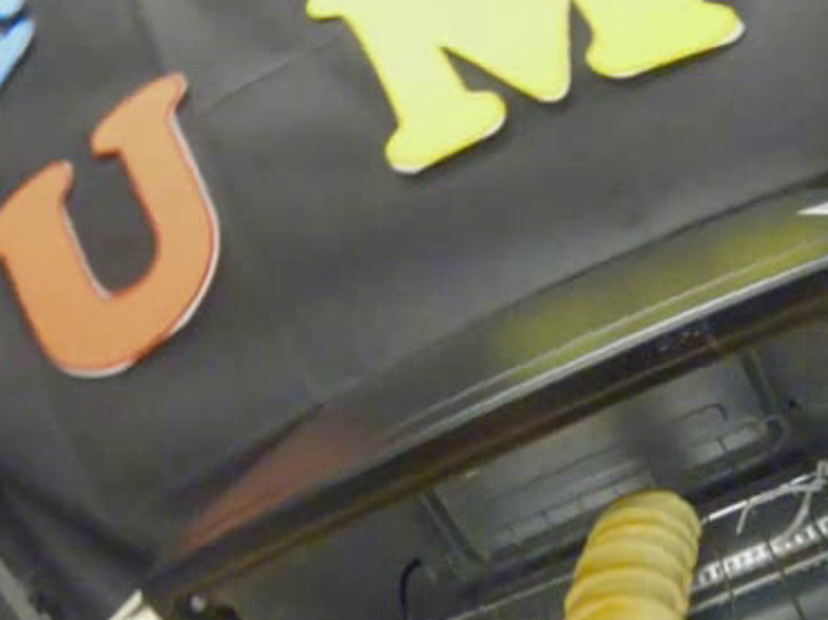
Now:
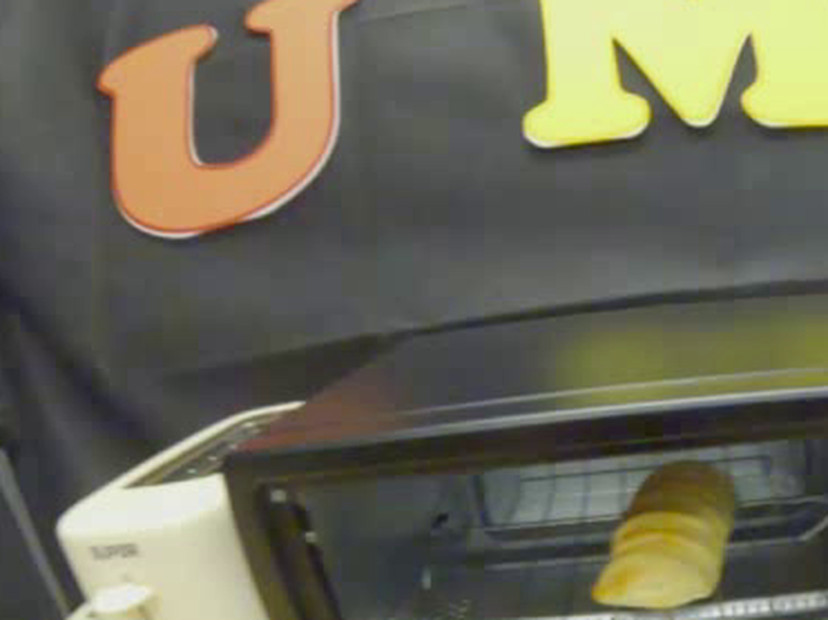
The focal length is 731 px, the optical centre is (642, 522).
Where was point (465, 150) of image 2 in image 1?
[343, 199]
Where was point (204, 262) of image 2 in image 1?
[148, 386]
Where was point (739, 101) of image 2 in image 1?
[586, 63]
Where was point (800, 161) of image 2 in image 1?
[669, 101]
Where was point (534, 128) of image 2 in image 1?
[398, 156]
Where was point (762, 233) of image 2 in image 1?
[655, 184]
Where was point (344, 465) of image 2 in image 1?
[256, 547]
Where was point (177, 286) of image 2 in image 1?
[134, 417]
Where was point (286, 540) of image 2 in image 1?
out of view
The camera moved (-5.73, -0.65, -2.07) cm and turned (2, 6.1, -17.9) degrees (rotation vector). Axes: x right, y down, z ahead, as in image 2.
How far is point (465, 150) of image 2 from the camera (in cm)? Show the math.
In image 1: (343, 199)
Lens distortion: too large to triangulate
Estimated depth: about 57.6 cm
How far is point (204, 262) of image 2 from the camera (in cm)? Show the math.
In image 1: (148, 386)
Lens distortion: too large to triangulate
Estimated depth: about 58.8 cm
